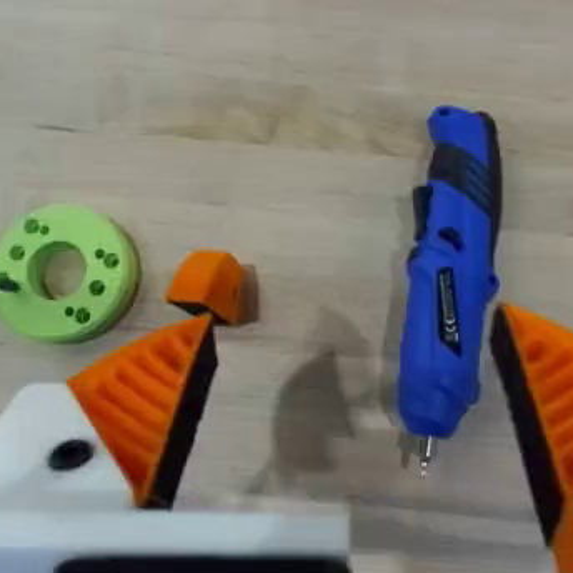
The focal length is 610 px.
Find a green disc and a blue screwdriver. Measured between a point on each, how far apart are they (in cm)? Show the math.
Green disc: at (64, 318), depth ≈ 37.7 cm
Blue screwdriver: at (453, 280), depth ≈ 35.2 cm
Offset across the image ≈ 23.8 cm
Depth offset = 37.7 − 35.2 = 2.5 cm
Total distance = √(offset across the image² + depth offset²) = √(23.8² + 2.5²) = 23.9 cm
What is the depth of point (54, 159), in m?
0.420
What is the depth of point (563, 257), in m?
0.399
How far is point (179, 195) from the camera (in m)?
0.412
